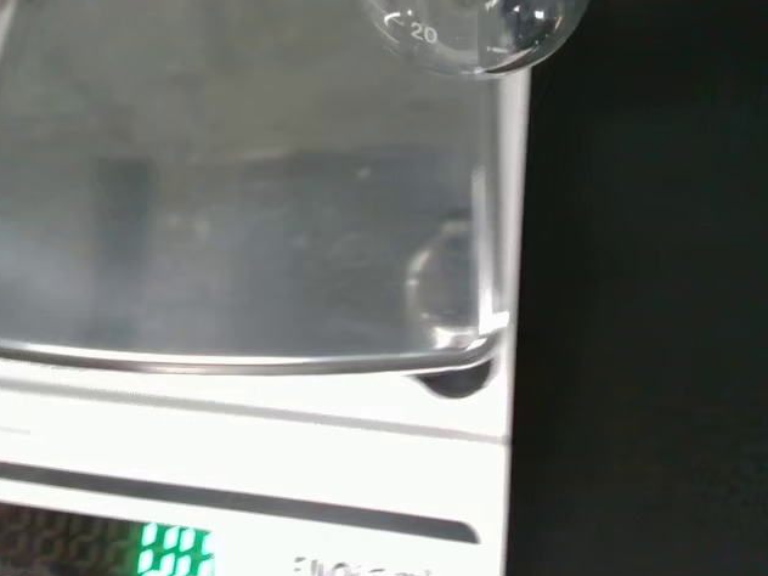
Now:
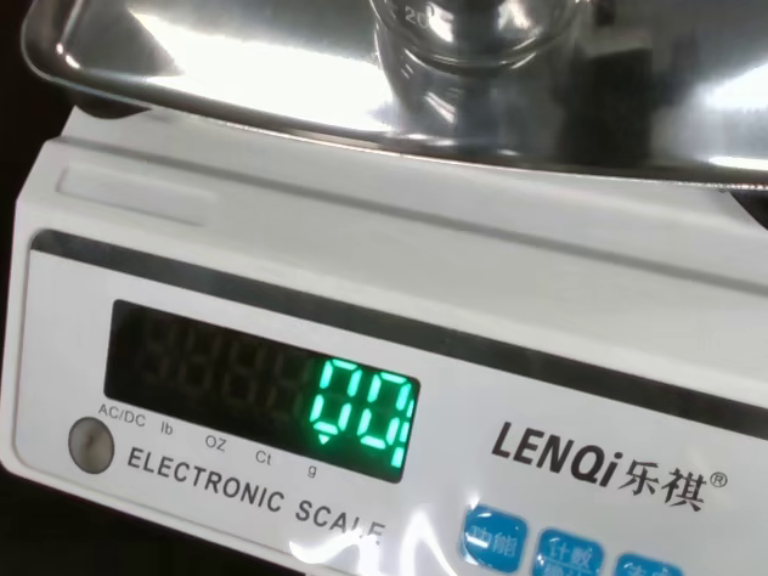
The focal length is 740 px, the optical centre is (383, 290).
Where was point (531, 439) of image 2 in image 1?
[297, 564]
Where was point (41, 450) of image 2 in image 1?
out of view
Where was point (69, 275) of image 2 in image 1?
out of view
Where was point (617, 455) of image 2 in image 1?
[351, 568]
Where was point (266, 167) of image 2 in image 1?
[81, 381]
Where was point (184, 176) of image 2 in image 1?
[17, 397]
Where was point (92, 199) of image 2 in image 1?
out of view
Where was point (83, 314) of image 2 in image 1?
out of view
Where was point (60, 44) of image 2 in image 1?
out of view
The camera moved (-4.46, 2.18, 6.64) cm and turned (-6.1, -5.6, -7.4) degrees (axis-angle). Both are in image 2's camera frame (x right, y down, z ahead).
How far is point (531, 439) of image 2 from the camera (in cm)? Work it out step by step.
In image 1: (297, 564)
Lens distortion: small
Corrected for the turn = (297, 564) rotated by (6.1, 5.6, 7.4) degrees = (343, 468)
Shift in x = 343 - 531 = -188 px
Pixels from centre = 343 - 383 = -40 px
Depth = (focal length * move right - pixels from centre * move ahead) / shift = (740 * (-4.46) - (-40) * 6.64) / (-188) = (-3300.4 - (-265.6)) / (-188) = -3034.8 / (-188) = 16.1 cm
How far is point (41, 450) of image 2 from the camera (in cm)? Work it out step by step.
In image 1: out of view, so can't triangulate
Depth by eye ≈ 19.2 cm
